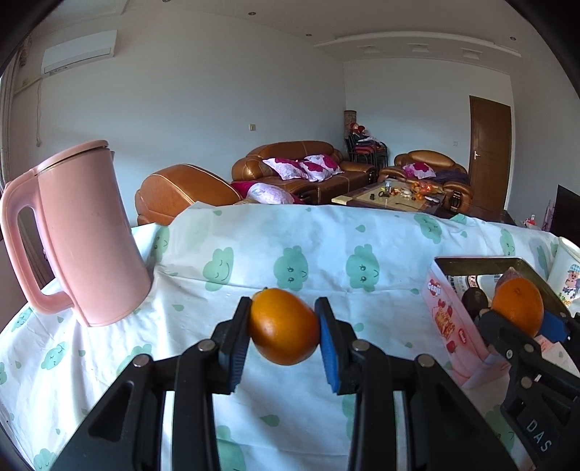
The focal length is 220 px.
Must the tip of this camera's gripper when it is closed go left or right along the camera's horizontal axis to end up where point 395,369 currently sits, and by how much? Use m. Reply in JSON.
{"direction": "right", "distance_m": 0.041}

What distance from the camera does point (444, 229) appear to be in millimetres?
268

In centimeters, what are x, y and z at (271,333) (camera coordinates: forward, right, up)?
(9.3, -0.5, -3.8)

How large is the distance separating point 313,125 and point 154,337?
12.807 ft

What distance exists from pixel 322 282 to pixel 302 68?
3943mm

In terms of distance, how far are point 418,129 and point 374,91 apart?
3.817 ft

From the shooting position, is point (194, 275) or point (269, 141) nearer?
point (194, 275)

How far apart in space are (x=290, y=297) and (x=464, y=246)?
30.1 centimetres

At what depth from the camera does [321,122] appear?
3481 mm

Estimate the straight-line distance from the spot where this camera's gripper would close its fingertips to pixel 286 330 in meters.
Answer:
0.038

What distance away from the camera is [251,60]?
2142 millimetres

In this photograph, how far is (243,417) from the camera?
12.8 cm

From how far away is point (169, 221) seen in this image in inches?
49.41

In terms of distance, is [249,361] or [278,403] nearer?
[278,403]

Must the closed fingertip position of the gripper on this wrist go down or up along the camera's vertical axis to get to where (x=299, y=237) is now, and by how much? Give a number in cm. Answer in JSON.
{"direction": "up", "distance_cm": 4.9}

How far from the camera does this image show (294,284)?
27.0 cm

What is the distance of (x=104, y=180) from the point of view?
0.186 meters

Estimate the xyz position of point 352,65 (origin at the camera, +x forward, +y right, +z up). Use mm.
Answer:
(3339, 1453, 3866)

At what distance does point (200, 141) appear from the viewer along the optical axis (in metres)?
2.132

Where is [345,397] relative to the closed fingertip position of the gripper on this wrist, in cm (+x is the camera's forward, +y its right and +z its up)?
(0.8, 4.8, -8.1)

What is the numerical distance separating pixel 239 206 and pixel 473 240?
377mm

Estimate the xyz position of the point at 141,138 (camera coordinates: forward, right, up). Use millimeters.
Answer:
(1637, -1383, 1063)

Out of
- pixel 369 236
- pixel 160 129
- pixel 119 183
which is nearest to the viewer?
pixel 369 236

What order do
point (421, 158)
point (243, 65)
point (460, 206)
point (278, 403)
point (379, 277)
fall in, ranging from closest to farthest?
1. point (278, 403)
2. point (379, 277)
3. point (243, 65)
4. point (460, 206)
5. point (421, 158)

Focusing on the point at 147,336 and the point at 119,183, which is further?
the point at 119,183

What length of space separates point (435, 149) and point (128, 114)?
4645 millimetres

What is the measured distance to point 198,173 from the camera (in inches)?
45.89
